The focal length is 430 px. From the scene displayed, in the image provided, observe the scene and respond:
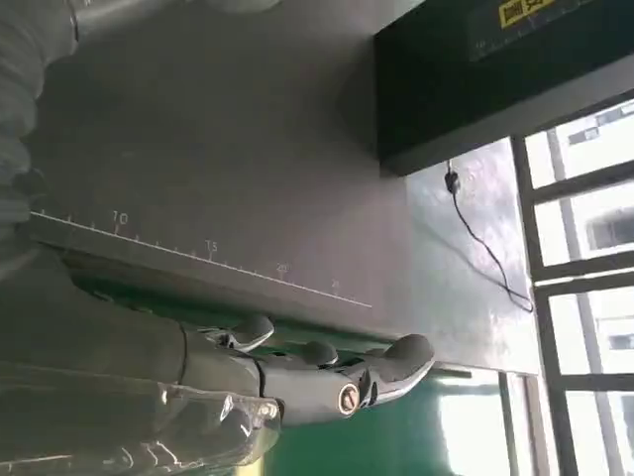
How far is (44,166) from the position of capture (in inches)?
6.40

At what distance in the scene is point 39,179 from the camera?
0.524 ft

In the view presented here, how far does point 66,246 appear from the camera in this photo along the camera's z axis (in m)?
0.162

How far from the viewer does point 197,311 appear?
0.219 metres

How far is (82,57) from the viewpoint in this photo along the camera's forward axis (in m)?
0.184
